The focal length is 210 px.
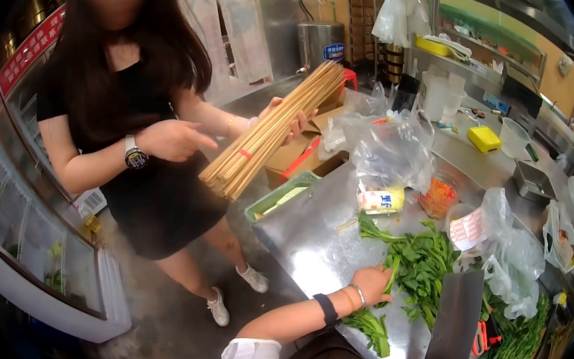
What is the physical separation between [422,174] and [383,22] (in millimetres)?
469

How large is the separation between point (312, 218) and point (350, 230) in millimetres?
116

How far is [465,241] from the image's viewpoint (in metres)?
0.442

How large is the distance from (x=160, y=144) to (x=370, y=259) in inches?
22.18

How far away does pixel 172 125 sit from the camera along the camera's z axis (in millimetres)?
337

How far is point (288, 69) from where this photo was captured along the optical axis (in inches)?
115.48

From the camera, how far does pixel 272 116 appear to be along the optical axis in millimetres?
382

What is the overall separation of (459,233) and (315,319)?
48.8cm

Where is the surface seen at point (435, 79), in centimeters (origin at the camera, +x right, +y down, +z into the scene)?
(53.1, -35.9, 56.2)

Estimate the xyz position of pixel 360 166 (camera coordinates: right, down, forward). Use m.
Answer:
(0.218, -0.038, 0.603)

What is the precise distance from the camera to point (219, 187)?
35.3cm

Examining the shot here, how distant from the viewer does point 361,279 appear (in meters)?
0.395

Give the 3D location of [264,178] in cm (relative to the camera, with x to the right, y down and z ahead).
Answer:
(-17.2, -0.4, 160.3)

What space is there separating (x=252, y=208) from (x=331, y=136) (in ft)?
2.345

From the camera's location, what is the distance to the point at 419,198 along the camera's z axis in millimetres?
612

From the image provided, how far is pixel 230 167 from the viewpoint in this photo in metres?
0.345

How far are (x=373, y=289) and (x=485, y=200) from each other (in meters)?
0.385

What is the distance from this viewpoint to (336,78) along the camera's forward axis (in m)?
0.455
